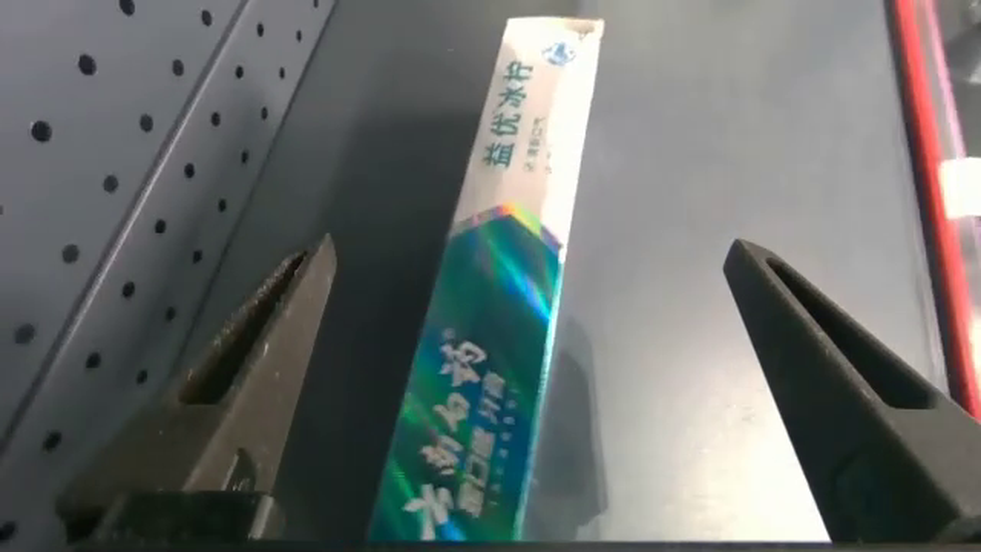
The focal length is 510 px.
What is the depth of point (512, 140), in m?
0.164
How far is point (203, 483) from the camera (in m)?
0.069
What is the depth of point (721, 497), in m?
0.168
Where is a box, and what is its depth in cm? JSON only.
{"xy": [457, 462], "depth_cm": 13.2}
